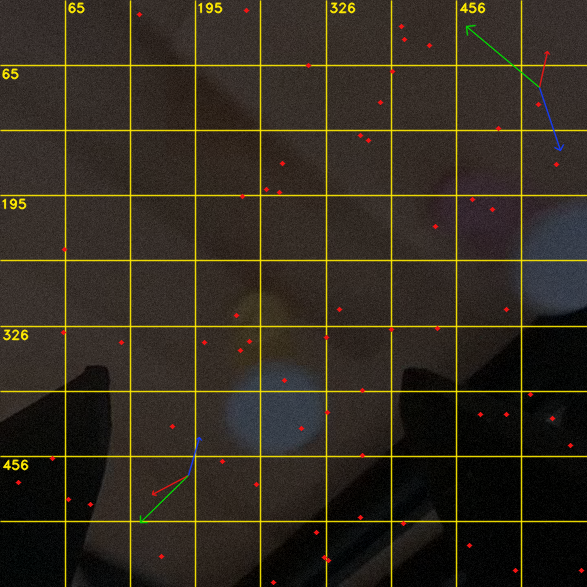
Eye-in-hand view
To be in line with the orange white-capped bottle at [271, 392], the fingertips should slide 4 millimetres to the right.
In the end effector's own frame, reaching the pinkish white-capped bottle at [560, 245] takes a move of 68 millimetres to the right, 24 millimetres up and 21 millimetres forward.
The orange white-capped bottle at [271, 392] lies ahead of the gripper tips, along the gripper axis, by 22 millimetres.
